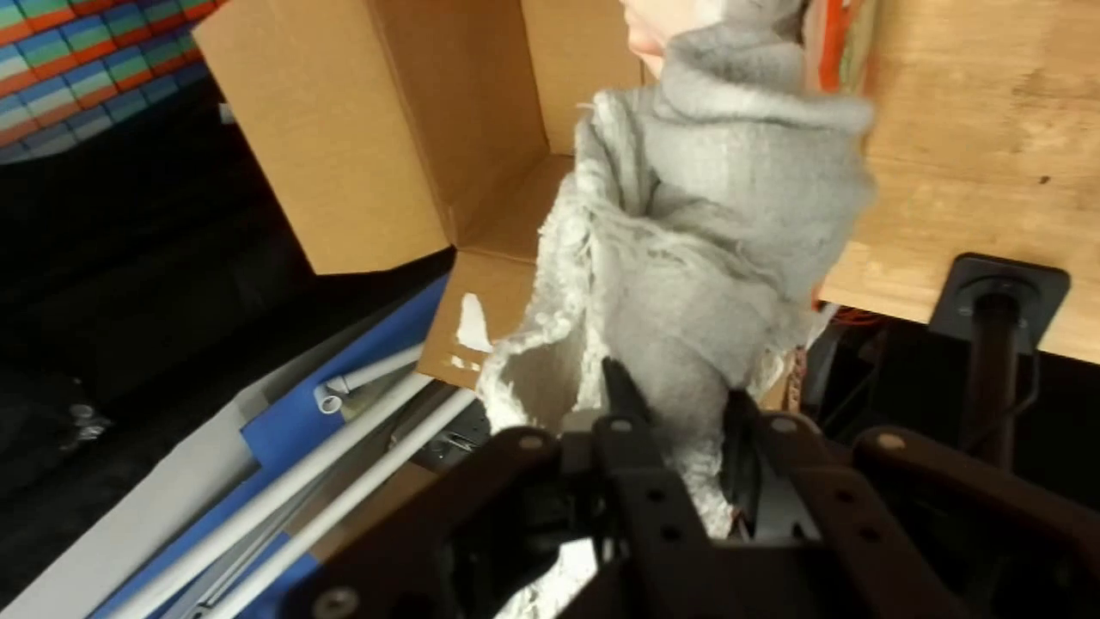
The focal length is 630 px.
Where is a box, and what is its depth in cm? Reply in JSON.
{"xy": [406, 100], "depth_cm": 44.4}
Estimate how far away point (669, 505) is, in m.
0.095
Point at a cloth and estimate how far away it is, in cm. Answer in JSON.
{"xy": [716, 192], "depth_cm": 15.1}
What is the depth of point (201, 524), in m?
1.129
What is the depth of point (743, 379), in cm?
14.9
